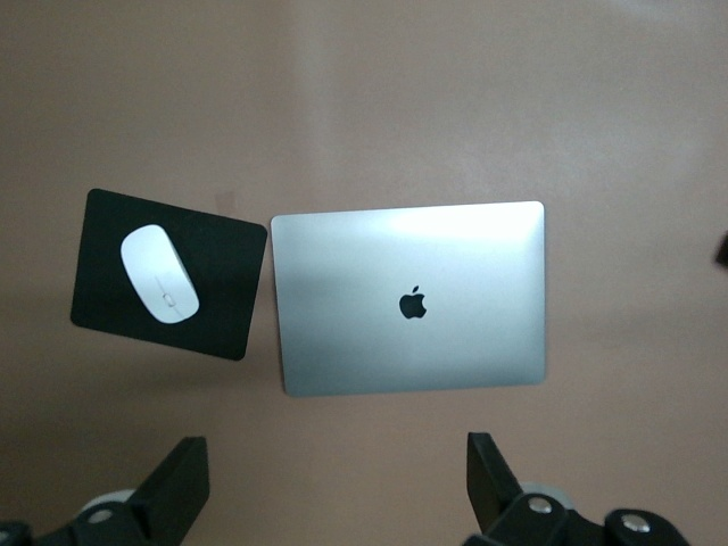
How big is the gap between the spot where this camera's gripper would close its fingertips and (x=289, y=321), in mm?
352

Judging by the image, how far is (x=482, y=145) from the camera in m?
0.49

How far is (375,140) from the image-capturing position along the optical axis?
1.592 feet

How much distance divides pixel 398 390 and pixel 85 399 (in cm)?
37.4

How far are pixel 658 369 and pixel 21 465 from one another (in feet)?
2.55

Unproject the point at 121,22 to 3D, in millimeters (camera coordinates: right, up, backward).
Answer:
(-265, 275, -469)

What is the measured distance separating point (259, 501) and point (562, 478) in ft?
1.22

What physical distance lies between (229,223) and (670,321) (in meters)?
0.52

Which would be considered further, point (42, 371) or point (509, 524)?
point (42, 371)

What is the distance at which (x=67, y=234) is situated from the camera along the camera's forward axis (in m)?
0.50

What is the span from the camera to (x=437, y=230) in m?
0.49

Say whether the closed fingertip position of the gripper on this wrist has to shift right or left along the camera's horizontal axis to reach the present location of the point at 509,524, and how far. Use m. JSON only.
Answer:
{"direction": "right", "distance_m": 0.042}

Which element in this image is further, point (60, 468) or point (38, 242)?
point (60, 468)

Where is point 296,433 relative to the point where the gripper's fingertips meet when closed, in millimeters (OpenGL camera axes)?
(-75, -126, -365)

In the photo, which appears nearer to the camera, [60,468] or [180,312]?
[180,312]

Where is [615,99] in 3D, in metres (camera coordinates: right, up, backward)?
(0.273, 0.196, -0.480)

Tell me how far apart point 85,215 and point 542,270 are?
1.710 ft

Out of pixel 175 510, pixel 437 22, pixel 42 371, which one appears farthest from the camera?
pixel 42 371

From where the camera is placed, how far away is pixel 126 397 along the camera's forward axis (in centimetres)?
52.3

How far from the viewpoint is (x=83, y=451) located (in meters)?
0.53

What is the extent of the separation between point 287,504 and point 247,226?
13.46 inches

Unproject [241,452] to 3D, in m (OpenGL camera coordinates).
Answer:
(-0.152, -0.211, -0.532)

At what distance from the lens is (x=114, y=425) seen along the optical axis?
52.7cm

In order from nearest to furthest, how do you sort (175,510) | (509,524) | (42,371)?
1. (509,524)
2. (175,510)
3. (42,371)

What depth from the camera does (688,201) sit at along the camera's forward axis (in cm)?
49.4

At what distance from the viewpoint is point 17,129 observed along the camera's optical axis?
48.3 centimetres

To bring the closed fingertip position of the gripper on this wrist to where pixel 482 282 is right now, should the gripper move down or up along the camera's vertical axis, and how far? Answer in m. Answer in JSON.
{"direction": "up", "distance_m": 0.057}
